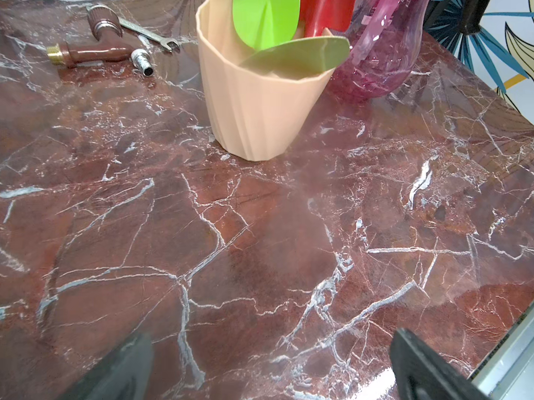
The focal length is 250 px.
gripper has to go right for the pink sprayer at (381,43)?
yes
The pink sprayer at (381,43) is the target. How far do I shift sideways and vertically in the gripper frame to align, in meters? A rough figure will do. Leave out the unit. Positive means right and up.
[0.16, 0.11]
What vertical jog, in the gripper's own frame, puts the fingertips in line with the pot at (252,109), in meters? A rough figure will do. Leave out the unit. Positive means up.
0.05
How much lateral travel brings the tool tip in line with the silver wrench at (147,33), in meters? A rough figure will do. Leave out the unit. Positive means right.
-0.19
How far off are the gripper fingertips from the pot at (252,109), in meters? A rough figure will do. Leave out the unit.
0.19
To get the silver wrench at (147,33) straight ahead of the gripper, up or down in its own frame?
up
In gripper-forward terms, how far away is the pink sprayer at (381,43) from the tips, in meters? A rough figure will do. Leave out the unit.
0.36
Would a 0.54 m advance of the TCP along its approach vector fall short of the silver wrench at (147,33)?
no
